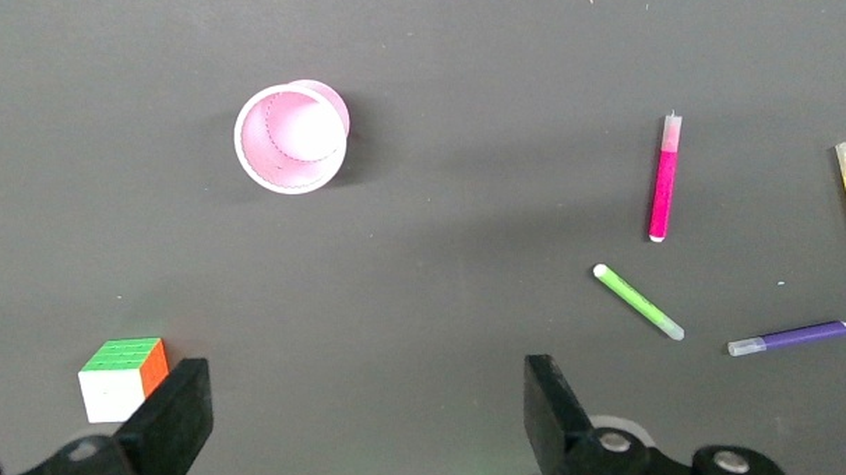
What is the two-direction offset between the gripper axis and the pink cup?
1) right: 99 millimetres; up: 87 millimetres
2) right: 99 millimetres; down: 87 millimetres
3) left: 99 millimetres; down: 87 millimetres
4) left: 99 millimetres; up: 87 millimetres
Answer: 4
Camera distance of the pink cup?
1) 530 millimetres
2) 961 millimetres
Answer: 1
